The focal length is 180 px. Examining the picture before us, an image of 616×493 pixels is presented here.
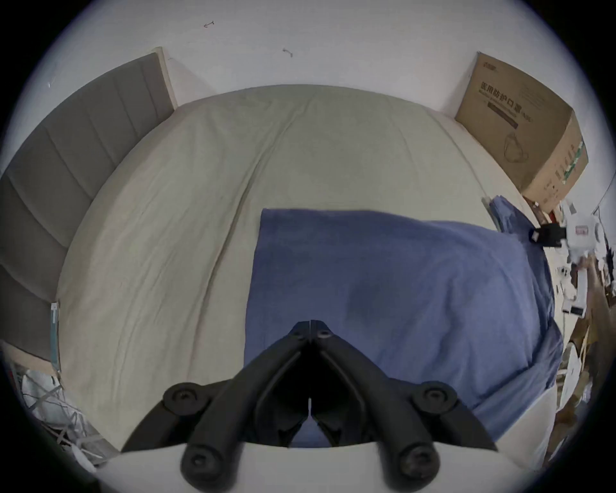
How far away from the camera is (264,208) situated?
22.6cm

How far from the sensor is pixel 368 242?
0.207 metres

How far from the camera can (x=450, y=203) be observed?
25.1 cm

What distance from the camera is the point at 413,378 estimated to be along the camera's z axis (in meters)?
0.133

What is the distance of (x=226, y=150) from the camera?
29.9 cm

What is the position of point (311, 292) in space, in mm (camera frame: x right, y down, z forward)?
(3, 45, 176)

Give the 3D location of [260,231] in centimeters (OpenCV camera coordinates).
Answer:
(-5.6, -1.9, 21.0)

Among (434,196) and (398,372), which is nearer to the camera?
(398,372)

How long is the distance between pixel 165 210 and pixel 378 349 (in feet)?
1.121

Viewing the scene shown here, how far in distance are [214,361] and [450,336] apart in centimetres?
25.4

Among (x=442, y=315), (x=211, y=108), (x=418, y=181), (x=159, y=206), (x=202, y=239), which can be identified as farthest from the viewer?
(x=211, y=108)

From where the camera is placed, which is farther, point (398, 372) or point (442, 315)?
point (442, 315)

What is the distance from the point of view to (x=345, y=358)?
2.66 inches

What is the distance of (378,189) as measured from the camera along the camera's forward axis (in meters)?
0.252

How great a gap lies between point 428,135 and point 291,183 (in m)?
0.462

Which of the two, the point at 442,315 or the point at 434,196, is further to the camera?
the point at 434,196

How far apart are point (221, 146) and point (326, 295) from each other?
13.54 inches

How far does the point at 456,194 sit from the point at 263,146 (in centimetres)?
38.1

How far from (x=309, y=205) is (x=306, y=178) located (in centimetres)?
5.3

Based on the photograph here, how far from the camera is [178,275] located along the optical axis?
0.179 m

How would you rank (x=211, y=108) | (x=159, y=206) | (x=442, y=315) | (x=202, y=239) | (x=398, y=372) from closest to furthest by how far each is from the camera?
(x=398, y=372)
(x=442, y=315)
(x=202, y=239)
(x=159, y=206)
(x=211, y=108)

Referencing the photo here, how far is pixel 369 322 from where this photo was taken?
0.163 metres

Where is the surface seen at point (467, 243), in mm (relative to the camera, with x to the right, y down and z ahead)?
(246, -6, 212)
